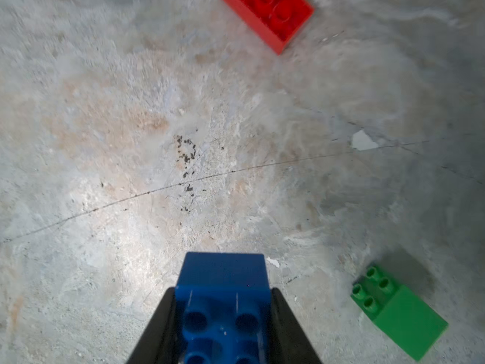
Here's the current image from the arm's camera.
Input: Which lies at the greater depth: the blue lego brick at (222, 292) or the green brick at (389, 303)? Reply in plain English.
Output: The green brick is the farther one.
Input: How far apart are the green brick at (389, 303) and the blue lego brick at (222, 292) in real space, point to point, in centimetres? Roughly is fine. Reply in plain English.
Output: Close to 14 cm.
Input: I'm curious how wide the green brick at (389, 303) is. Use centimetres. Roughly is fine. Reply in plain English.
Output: Around 3 cm across.
